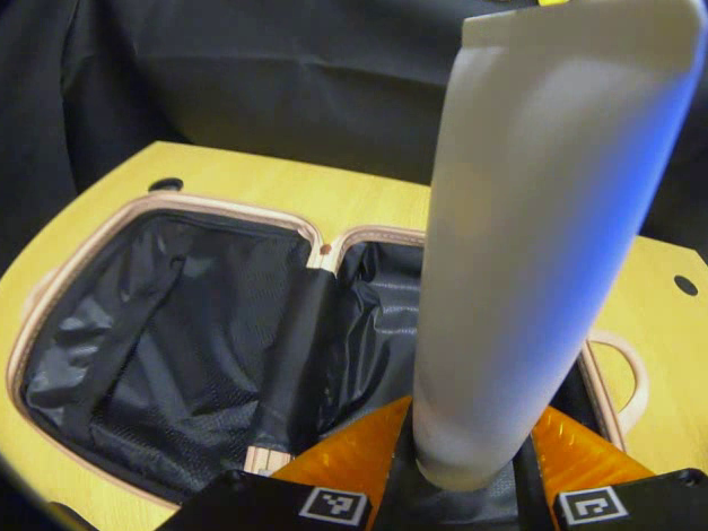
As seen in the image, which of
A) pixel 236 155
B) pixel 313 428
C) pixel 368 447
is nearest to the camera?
pixel 368 447

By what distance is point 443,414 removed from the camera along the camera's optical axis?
0.279ft

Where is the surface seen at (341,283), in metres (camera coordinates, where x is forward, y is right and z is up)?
(0.309, -0.011, -0.017)

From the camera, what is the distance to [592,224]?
4.2cm

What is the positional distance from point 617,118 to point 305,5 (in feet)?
1.637

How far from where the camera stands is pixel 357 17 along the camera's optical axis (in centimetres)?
35.7

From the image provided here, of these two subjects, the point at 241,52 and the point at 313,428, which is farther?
the point at 241,52

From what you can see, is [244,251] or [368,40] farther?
[368,40]

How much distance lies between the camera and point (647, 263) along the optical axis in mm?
430

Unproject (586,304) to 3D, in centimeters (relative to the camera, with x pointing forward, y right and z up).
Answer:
(5.1, 3.9, -0.8)

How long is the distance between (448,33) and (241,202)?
33.1 cm

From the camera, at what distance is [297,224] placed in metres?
0.328

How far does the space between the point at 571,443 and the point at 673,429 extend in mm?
308

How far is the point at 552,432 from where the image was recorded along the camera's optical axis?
0.096 metres

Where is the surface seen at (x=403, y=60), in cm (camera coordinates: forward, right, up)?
(38.8, 4.3, 29.5)

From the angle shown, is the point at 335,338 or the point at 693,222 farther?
the point at 693,222

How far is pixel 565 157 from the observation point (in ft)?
0.130

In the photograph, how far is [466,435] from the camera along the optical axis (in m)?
0.083

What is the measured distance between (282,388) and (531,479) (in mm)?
155

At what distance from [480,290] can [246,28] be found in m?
0.537

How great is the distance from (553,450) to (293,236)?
286 millimetres

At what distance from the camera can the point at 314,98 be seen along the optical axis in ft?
1.487

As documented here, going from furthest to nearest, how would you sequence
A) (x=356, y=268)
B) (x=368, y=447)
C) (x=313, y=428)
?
(x=356, y=268), (x=313, y=428), (x=368, y=447)
